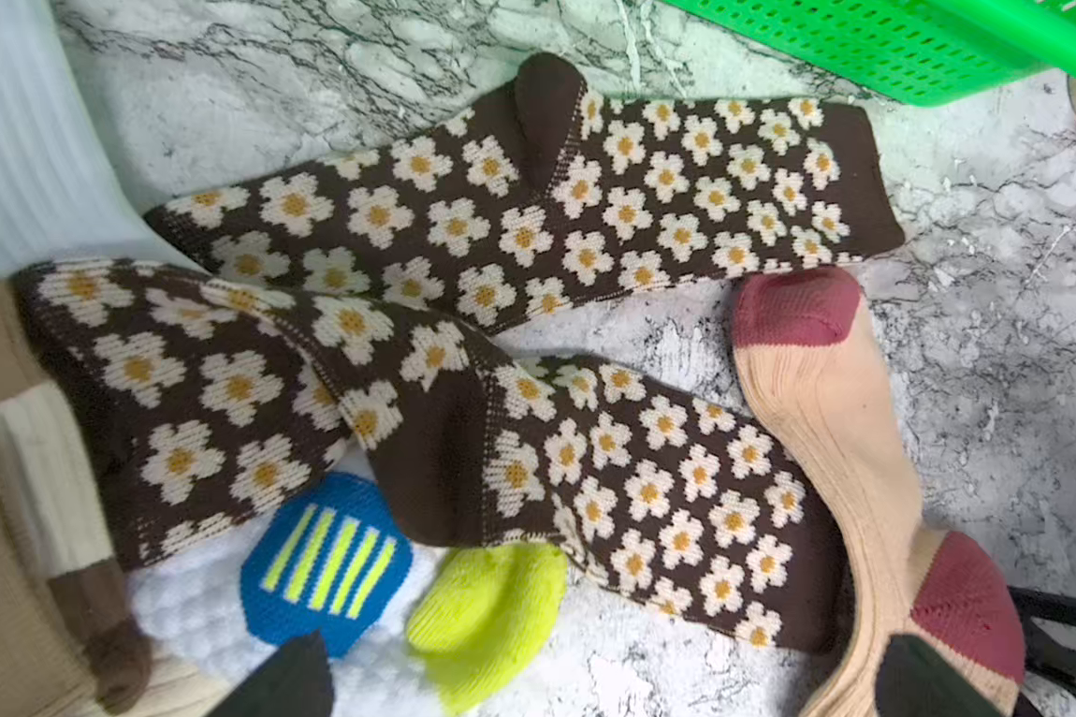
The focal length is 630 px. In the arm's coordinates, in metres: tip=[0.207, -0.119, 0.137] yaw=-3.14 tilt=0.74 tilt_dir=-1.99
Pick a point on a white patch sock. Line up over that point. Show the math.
White patch sock: at (316, 564)
Where the gripper would land: (474, 555)
Offset right in the image ≈ -0.044 m
Offset up in the image ≈ -0.001 m
Image right, in the arm's axes = (cos(yaw), sin(yaw)) = (cos(-3.14), sin(-3.14)) = (-1.000, -0.002)
Image up, in the arm's axes = (-sin(yaw), cos(yaw)) = (0.002, -1.000)
Move = offset right × image right + offset up × image up = -0.044 × (-1.000, -0.002) + (-0.001) × (0.002, -1.000) = (0.044, 0.001) m
New position = tip + move = (0.207, -0.119) + (0.044, 0.001) = (0.251, -0.118) m
Distance to move = √(0.044² + 0.001²) = 0.044 m
Lined up to begin with (within 0.02 m)? 0.044 ≥ 0.02, so no
